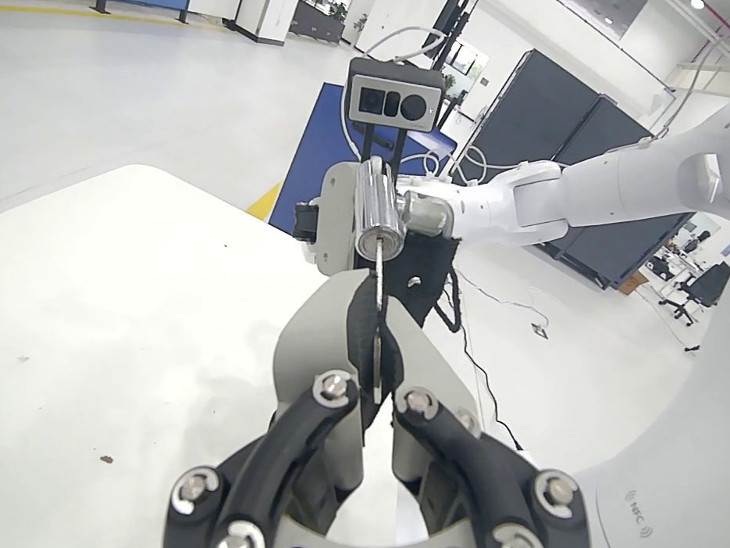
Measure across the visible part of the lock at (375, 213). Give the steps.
Actual span ≈ 1.8 cm
Endpoints: (354, 213), (399, 213)
Apparent span = 399 - 354 = 45 px
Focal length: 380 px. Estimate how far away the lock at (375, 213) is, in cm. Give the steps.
Distance from the camera = focal length * actual span / apparent span = 380 * 1.8 / 45 = 15.2 cm
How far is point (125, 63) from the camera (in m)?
2.62
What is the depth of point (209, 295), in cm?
53.2
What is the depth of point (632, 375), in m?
2.88
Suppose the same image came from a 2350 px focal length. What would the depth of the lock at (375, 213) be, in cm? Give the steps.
Distance from the camera = focal length * actual span / apparent span = 2350 * 1.8 / 45 = 94.0 cm
